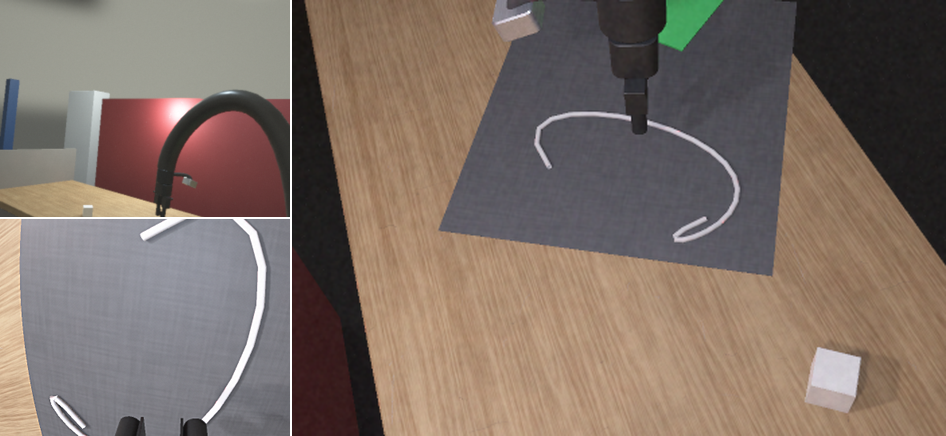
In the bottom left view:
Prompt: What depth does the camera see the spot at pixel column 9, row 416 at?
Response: ~0.254 meters

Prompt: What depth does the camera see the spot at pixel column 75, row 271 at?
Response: ~0.174 meters

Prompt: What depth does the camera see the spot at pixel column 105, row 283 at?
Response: ~0.173 meters

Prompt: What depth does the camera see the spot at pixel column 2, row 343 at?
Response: ~0.214 meters

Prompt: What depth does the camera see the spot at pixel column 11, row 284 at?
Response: ~0.189 meters

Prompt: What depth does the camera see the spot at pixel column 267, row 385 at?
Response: ~0.180 meters

